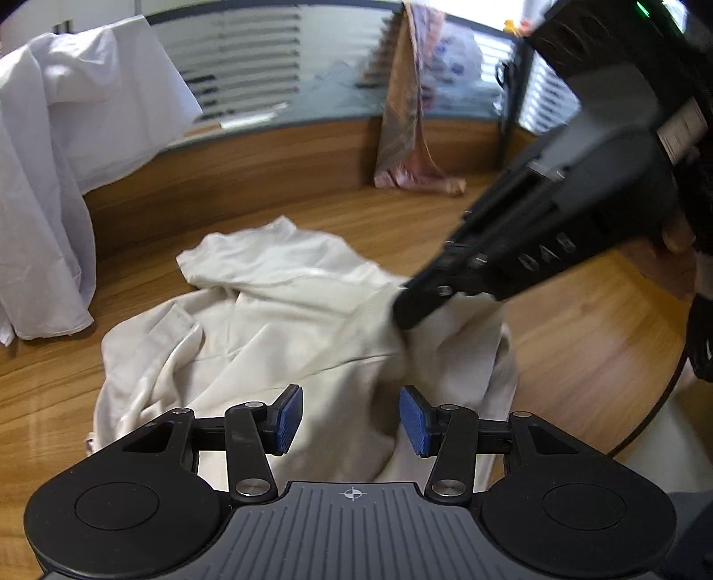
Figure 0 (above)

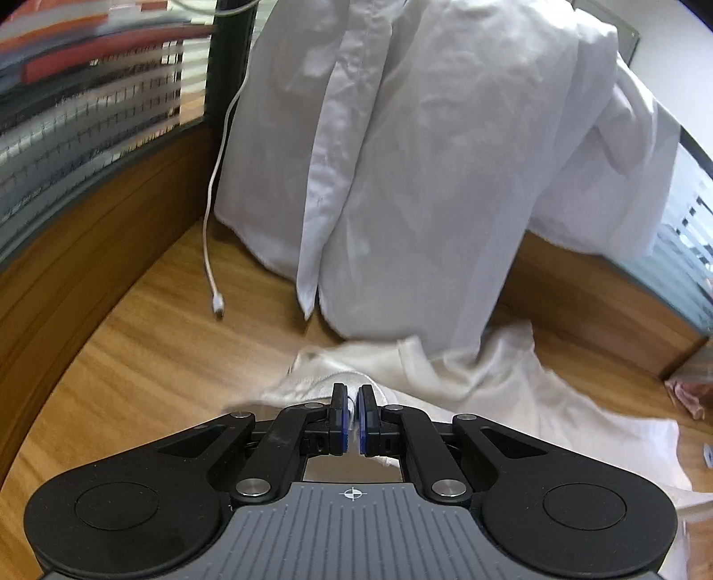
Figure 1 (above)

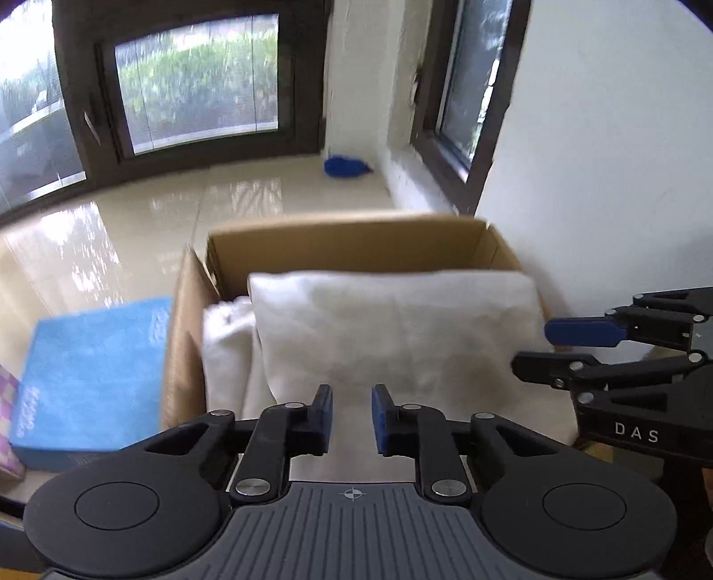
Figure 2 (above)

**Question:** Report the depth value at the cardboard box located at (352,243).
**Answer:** 34.0 cm

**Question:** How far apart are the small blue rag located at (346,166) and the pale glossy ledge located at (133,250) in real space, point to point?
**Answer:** 62.3 cm

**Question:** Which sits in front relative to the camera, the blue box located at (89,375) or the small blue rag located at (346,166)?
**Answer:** The blue box

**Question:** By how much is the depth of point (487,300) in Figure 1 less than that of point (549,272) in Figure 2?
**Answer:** 8.7 cm

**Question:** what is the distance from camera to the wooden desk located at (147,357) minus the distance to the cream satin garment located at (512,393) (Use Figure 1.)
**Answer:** -5.0 cm

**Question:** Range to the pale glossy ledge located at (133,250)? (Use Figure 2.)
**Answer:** 64.3 cm

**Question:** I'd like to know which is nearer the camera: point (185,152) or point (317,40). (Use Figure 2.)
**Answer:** Point (317,40)

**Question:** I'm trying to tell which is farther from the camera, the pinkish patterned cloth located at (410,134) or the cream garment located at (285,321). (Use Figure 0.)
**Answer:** The pinkish patterned cloth

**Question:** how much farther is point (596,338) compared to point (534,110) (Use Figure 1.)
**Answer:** 24.3 cm

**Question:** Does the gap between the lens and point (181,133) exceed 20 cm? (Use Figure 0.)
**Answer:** Yes

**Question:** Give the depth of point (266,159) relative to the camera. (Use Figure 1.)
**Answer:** 30.3 cm

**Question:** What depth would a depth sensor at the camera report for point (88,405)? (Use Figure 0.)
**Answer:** 25.9 cm

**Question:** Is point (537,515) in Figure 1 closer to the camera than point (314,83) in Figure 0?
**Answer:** Yes

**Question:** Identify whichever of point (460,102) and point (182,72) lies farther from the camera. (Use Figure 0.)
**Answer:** Point (460,102)

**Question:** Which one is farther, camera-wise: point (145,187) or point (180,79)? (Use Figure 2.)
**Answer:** Point (145,187)

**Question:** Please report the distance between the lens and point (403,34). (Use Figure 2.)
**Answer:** 63.6 cm

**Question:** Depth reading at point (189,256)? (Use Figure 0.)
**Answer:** 36.6 cm

